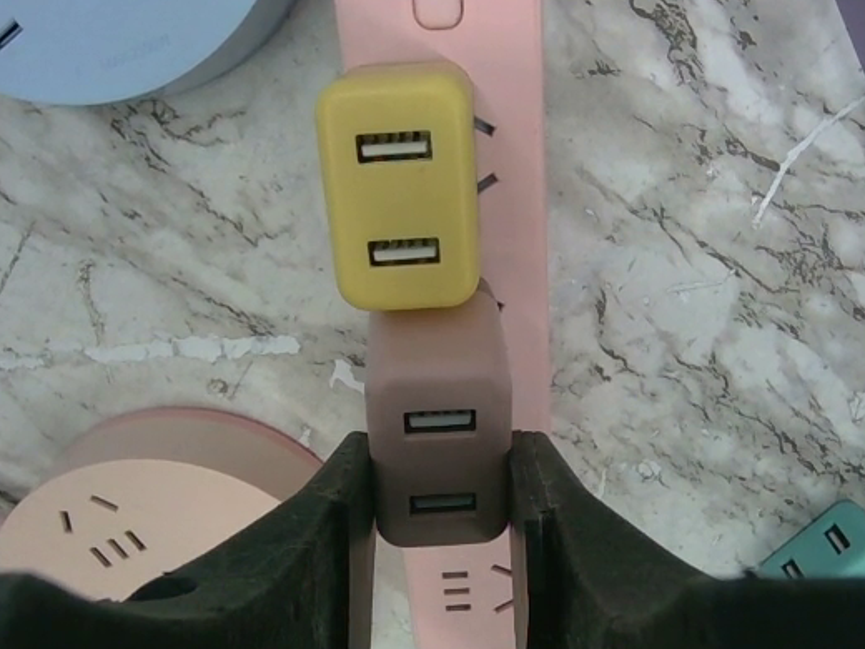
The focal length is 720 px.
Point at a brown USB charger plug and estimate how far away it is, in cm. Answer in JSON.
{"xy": [439, 376], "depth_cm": 12.3}
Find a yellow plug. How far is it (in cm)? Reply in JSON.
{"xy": [396, 108], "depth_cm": 11.6}
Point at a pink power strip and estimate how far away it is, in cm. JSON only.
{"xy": [431, 5], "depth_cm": 15.0}
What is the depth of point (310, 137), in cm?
18.7
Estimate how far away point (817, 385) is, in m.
0.220
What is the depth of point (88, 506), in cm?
19.9
